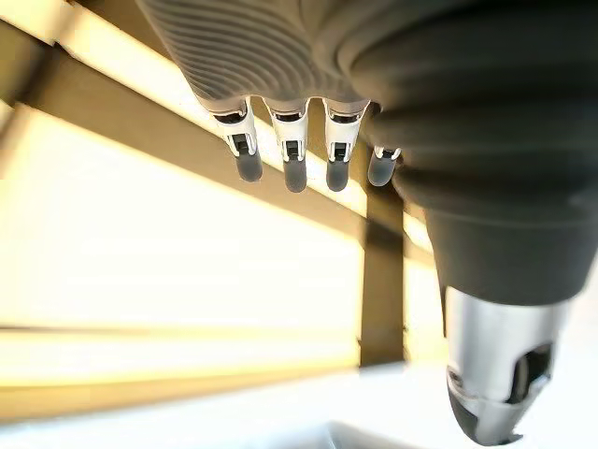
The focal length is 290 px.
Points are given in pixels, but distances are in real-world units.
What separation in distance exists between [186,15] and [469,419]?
13.7 cm

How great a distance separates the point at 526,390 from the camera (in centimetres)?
8.0

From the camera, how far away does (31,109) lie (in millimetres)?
281

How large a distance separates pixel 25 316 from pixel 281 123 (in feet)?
0.997

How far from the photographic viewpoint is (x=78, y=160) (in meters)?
0.301

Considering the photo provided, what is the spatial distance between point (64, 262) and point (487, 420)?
355 millimetres

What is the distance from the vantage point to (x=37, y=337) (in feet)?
0.897

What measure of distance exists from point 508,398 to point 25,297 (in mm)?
367

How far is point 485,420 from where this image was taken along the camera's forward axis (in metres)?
0.090

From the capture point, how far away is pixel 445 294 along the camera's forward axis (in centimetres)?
8.1

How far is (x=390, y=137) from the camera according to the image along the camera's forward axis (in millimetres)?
65

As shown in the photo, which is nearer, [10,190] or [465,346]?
[465,346]

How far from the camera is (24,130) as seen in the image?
0.907 feet

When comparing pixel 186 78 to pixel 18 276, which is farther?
pixel 18 276

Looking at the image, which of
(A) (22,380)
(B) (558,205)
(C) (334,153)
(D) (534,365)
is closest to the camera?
(B) (558,205)

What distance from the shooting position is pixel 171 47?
0.078m

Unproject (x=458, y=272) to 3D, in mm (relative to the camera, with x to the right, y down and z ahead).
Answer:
(38, 8, 72)

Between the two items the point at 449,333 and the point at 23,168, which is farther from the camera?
the point at 23,168

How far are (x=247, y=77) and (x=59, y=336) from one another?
1.079ft

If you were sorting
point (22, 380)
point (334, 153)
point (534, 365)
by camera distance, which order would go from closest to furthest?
1. point (534, 365)
2. point (334, 153)
3. point (22, 380)

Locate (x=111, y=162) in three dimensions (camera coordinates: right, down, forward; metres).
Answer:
(-0.214, -0.087, 0.324)

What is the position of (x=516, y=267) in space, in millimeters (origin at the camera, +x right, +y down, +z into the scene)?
(45, 6, 63)

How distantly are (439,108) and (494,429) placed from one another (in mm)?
97
